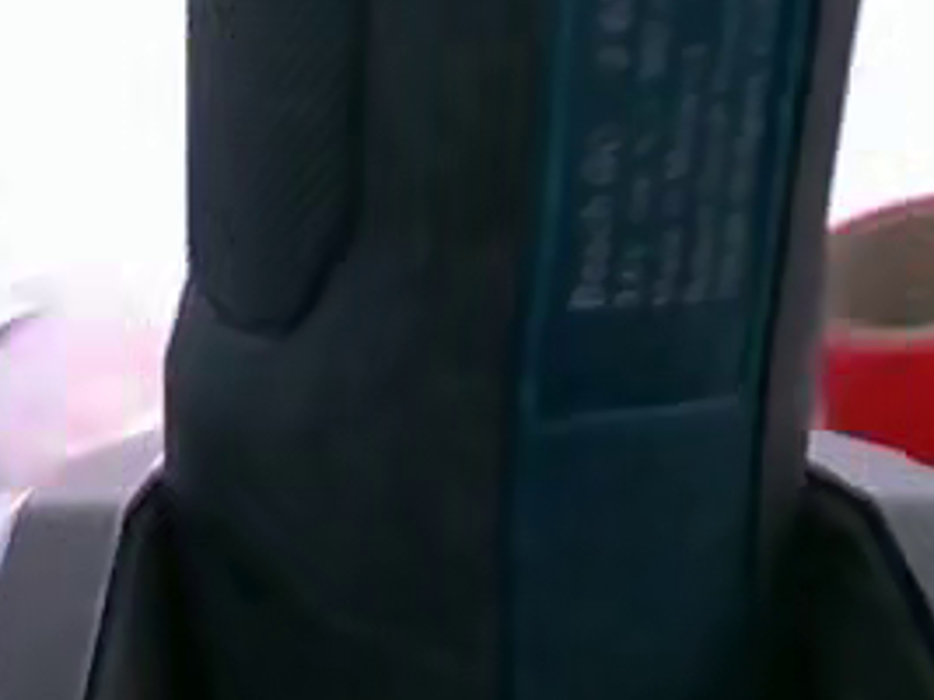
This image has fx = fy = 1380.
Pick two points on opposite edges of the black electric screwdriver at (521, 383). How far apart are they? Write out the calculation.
True size ≈ 3.4 cm
Edge pixels: (168, 374), (808, 392)
Size in the image = √((808 - 168)² + (392 - 374)²) = 640 px
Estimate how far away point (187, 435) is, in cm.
7.6
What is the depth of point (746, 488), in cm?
7.0
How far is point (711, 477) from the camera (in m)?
0.068
